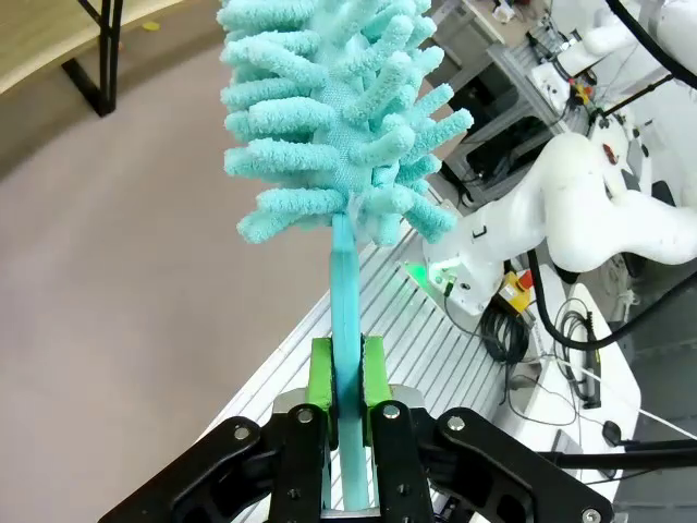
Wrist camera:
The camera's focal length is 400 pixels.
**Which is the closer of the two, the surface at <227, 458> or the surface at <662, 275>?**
surface at <227, 458>

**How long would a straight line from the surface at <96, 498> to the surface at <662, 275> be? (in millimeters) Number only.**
3472

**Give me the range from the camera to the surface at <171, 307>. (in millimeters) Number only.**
429

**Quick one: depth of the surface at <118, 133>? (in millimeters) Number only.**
431

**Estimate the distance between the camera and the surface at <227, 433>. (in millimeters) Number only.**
100

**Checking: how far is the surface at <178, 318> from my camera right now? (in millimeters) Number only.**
430

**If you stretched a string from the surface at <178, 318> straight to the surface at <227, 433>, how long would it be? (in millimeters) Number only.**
370

